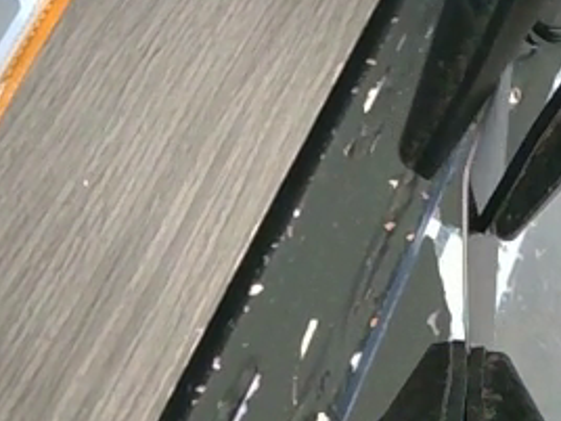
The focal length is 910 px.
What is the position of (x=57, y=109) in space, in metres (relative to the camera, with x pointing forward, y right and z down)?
(0.256, -0.056, -0.026)

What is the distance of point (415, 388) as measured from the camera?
0.114 metres

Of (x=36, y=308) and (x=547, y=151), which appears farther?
(x=36, y=308)

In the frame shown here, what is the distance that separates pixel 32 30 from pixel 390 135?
14.8cm

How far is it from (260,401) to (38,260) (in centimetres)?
9.0

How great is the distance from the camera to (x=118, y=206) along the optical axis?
0.268m

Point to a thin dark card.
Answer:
(472, 287)

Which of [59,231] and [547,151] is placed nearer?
[547,151]

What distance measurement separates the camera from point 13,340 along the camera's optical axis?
0.808ft

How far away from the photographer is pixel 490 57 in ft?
0.403

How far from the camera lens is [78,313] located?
259 mm

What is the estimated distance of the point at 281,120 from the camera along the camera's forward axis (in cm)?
31.2

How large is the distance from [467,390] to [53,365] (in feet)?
0.539

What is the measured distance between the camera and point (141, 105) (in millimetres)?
274

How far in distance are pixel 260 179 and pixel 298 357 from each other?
0.063m

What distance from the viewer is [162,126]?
0.915 feet

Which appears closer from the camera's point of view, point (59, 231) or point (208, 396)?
point (59, 231)

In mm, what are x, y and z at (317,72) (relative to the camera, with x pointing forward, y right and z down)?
(324, 14, -48)
